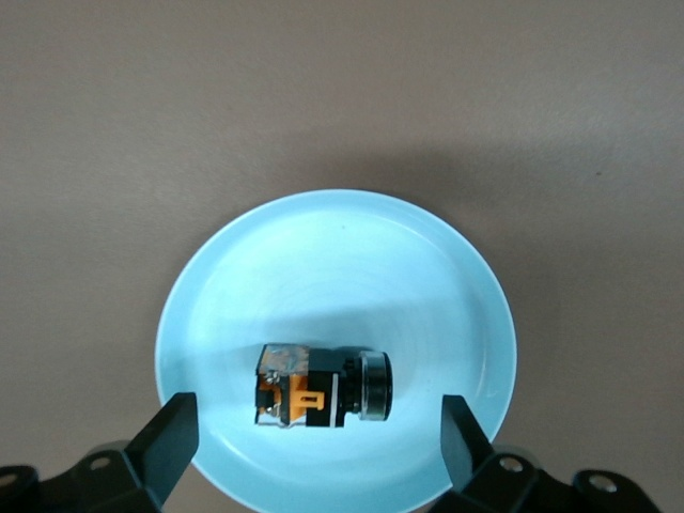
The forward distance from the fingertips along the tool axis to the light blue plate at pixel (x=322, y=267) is 5.8 cm.
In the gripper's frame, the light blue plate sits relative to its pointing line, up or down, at 5.4 cm up.
